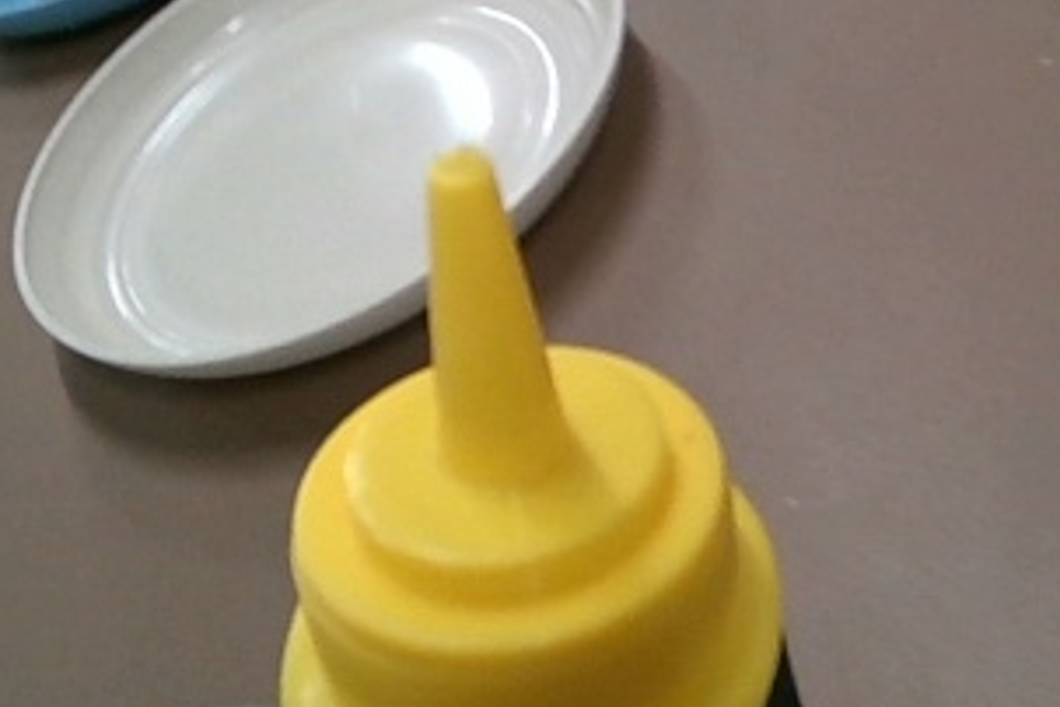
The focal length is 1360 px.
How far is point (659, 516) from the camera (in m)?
0.105
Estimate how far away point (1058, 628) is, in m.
0.253
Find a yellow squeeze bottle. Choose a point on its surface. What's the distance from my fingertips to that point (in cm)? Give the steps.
Where the fingertips would meet: at (581, 664), depth ≈ 16.4 cm
Yellow squeeze bottle: at (533, 638), depth ≈ 9.6 cm
Ahead = object depth - fingertip depth = 9.6 - 16.4 = -6.8 cm
Right of the fingertips ≈ 0.1 cm
Down from the fingertips ≈ -2.7 cm
Distance = √(ahead² + right² + down²) = √((-6.8)² + 0.1² + (-2.7)²) = 7.3 cm
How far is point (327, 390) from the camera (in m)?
0.355
